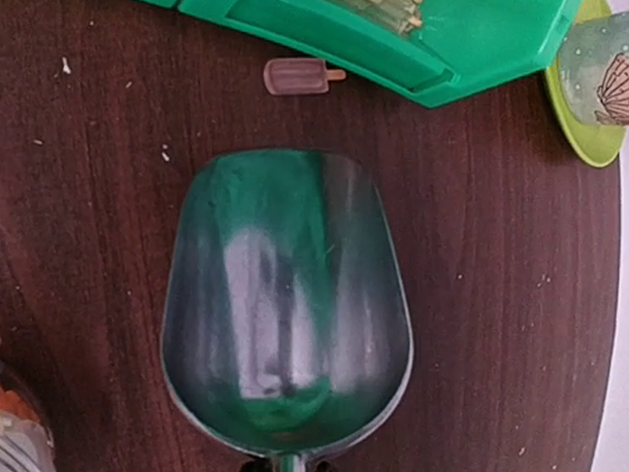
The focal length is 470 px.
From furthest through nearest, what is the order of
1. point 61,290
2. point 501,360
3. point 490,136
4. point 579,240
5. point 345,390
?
point 579,240, point 501,360, point 490,136, point 61,290, point 345,390

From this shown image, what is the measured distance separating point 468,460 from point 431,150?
202mm

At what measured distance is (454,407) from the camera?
261 mm

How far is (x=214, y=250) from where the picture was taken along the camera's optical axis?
11.0 cm

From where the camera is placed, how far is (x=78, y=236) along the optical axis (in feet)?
0.476

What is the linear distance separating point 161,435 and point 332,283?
0.110 metres

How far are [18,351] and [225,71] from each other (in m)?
0.126

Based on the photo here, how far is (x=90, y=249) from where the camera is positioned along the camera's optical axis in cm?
14.8

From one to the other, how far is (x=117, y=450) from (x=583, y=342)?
362 mm

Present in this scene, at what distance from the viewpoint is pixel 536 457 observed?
336 millimetres

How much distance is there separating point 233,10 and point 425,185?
4.94 inches

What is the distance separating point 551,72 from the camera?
0.893 feet

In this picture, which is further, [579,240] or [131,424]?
[579,240]

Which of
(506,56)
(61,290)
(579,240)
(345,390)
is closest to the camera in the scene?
(345,390)

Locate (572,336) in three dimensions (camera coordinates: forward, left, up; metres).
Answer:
(0.337, -0.209, -0.081)

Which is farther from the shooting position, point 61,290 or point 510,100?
point 510,100

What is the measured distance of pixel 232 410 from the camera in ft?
0.292

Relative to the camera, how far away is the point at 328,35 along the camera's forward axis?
16.3 cm

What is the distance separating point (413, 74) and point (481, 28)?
0.036m

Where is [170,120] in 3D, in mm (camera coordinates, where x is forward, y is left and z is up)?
(158, 51, 41)

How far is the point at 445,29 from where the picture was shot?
191 millimetres

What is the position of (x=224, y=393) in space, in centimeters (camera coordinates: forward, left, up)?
(9.1, 1.8, -3.2)

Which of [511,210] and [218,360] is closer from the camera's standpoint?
[218,360]
